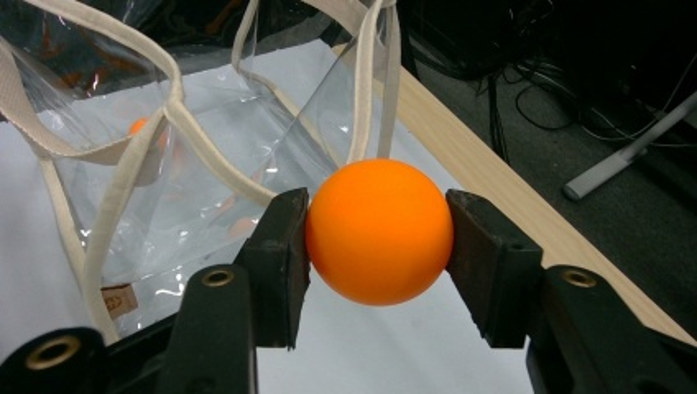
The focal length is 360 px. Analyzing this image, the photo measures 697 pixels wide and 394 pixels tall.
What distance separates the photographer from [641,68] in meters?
1.537

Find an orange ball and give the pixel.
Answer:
(378,230)

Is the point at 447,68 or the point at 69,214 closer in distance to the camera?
the point at 69,214

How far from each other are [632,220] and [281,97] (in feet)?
4.503

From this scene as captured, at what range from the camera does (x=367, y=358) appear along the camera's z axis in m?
0.280

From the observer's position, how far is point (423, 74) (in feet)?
5.044

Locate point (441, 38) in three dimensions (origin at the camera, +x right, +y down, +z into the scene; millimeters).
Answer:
(415, -702, 1563)

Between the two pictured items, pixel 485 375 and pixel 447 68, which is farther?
pixel 447 68

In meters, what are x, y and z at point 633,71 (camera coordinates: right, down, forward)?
(1.278, -0.564, 1.577)

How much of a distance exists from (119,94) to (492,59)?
4.930 ft

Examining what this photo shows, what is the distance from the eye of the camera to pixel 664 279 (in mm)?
1127

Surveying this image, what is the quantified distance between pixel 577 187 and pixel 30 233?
1441 mm

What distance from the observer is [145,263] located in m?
0.298

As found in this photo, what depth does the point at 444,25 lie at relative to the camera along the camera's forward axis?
1.540m

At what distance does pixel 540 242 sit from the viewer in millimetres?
389

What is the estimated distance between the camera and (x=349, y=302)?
0.303 meters

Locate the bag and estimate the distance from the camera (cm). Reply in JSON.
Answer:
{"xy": [189, 164], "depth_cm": 35.9}

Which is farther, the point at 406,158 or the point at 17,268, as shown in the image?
the point at 406,158

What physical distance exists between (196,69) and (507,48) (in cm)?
151.8
